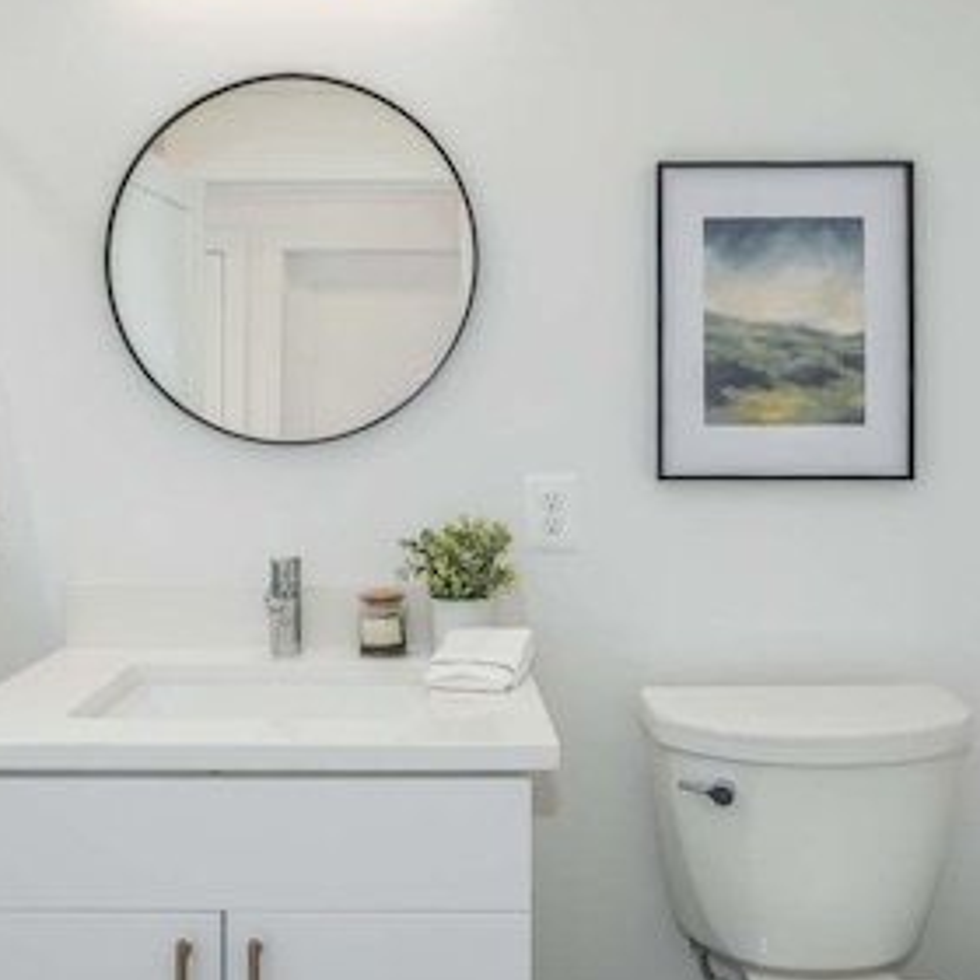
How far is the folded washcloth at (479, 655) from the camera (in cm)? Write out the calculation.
Edges: (429, 658), (533, 660)
Actual size ≈ 14.0 cm
Size in pixels = √((533 - 429)² + (660 - 658)²) = 104 px
Focal length ≈ 1090 px
Depth = focal length × actual size / size in pixels = 1090 × 14.0 / 104 = 146.7 cm
